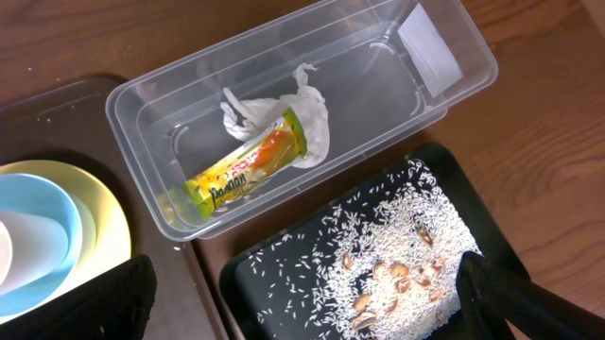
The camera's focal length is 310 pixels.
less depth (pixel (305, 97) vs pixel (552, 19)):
Pixel (305, 97).
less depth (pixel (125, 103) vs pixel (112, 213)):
Pixel (125, 103).
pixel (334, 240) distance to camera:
332 mm.
